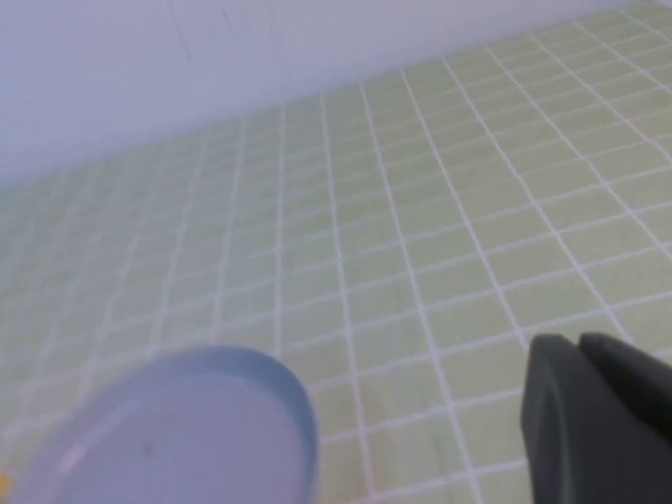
Q: Give the range difference of point x=270, y=299 relative to point x=606, y=323.
A: approx. 0.115 metres
Q: Give the range difference of point x=208, y=236 relative to the grey-blue plate at x=179, y=429.
A: approx. 0.189 metres
Q: Give the range difference of point x=252, y=148 relative to point x=394, y=274.
A: approx. 0.259 metres
Q: Distance between the grey-blue plate at x=179, y=429 and point x=606, y=323 please
A: approx. 0.256 metres
Q: Camera distance of point x=160, y=146?
A: approx. 0.796 metres
Q: If I'm looking through this camera, how far away is point x=275, y=102?
A: approx. 0.779 metres
